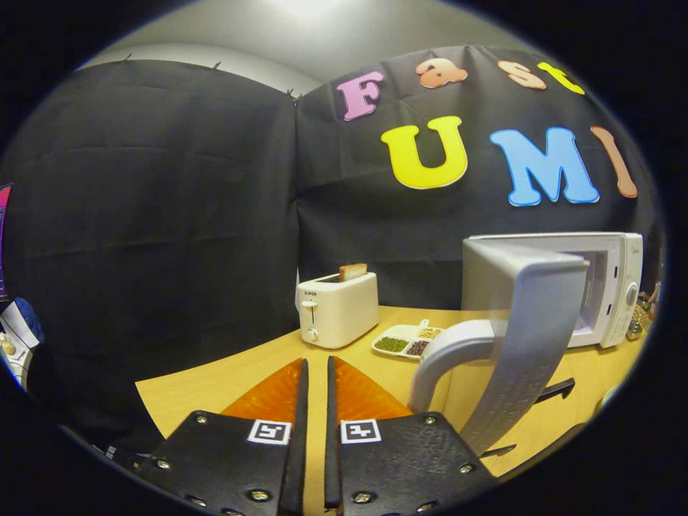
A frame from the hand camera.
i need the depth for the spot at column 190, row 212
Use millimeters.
656 millimeters
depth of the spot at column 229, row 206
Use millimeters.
769 millimeters
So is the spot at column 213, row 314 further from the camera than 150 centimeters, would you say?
no
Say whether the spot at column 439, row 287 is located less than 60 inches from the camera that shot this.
yes
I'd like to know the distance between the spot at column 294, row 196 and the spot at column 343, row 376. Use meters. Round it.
0.99 meters
